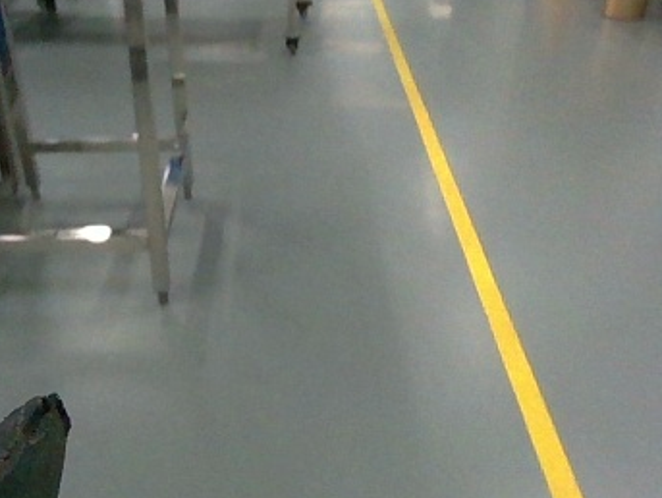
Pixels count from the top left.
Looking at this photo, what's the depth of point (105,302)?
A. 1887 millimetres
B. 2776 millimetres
A
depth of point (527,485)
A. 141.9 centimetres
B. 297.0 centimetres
A
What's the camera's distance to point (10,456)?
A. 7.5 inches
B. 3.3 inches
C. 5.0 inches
B
